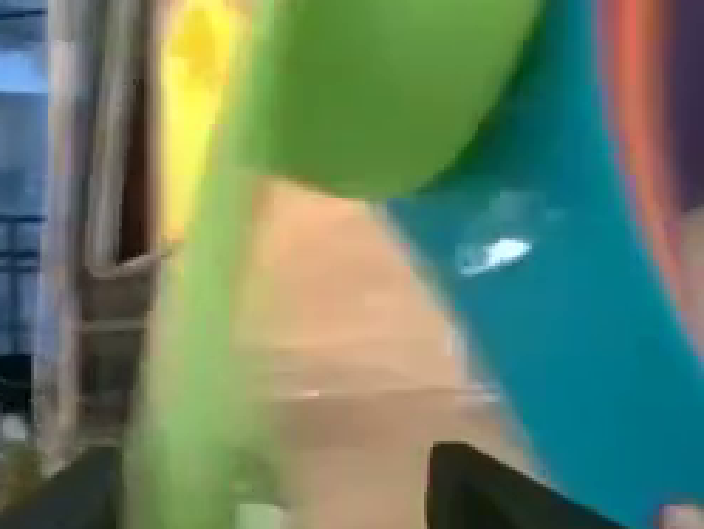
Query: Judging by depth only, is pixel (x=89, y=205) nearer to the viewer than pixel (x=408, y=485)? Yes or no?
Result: No.
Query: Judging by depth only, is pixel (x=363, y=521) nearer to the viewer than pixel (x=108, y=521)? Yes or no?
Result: No.
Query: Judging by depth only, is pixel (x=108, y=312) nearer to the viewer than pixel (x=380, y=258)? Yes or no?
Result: No.
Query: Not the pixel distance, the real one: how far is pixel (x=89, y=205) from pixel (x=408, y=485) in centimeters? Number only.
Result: 27.1
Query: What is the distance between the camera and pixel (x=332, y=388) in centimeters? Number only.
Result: 30.0
